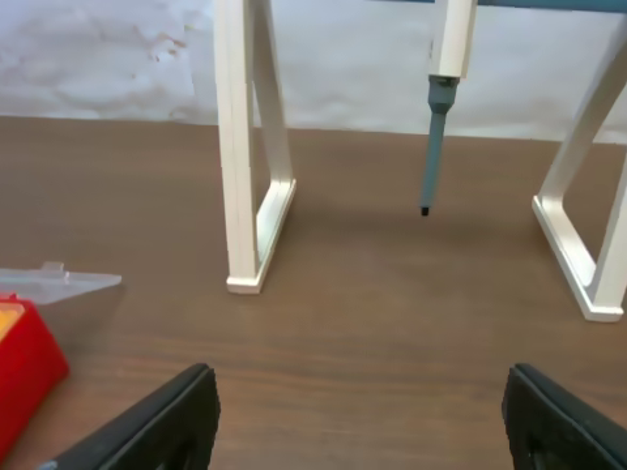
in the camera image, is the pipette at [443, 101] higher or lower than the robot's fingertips The pipette at [443, 101] is higher in the camera image.
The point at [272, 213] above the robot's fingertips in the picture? Yes.
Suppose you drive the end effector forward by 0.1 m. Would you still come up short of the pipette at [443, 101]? yes
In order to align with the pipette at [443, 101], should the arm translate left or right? My answer: right.
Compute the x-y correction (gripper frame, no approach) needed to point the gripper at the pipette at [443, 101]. Shift 0.046 m right and 0.024 m up.
